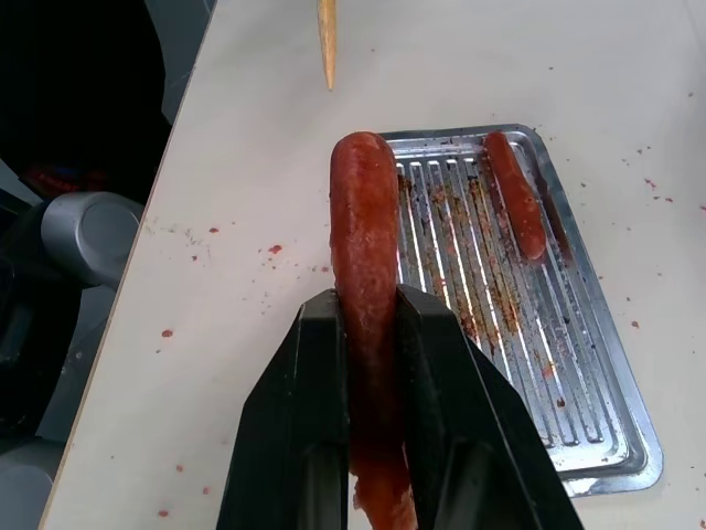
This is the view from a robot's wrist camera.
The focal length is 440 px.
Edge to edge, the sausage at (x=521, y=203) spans 16 millimetres.
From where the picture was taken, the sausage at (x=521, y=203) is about 254 millimetres away.
